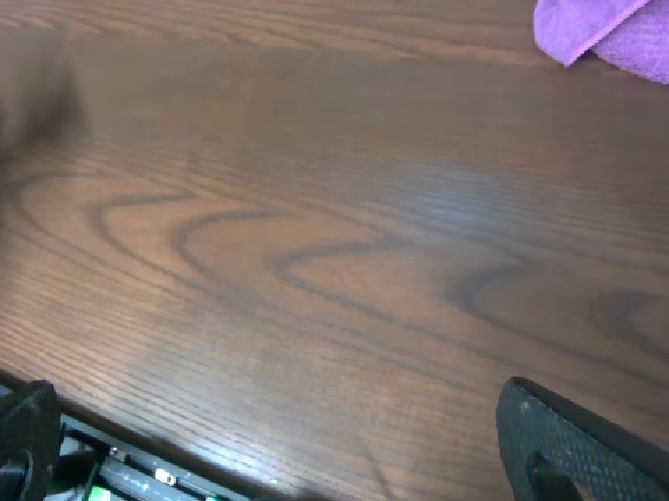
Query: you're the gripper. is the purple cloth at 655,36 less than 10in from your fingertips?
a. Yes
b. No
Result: b
